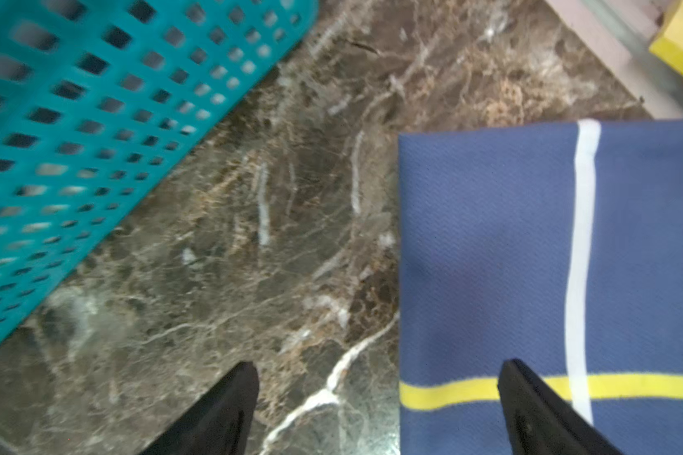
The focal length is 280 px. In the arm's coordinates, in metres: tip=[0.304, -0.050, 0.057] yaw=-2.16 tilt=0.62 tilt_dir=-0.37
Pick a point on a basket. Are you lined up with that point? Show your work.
Basket: pixel (110, 100)
Spot straight below the gripper: (390, 341)
Gap right in the image ≈ -0.092 m
Gap up in the image ≈ 0.089 m
Image right, in the arm's axes = (cos(yaw), sin(yaw)) = (cos(-2.16), sin(-2.16)) = (-0.556, -0.831)
Image up, in the arm's axes = (-sin(yaw), cos(yaw)) = (0.831, -0.556)
Move = gap right * image right + gap up * image up = -0.092 * (-0.556, -0.831) + 0.089 * (0.831, -0.556) = (0.125, 0.027) m
Goal = tip + move = (0.304, -0.050) + (0.125, 0.027) = (0.429, -0.023) m
Distance to move = sqrt(0.125^2 + 0.027^2) = 0.128 m
Lined up (within 0.02 m)? 0.128 >= 0.02, so no
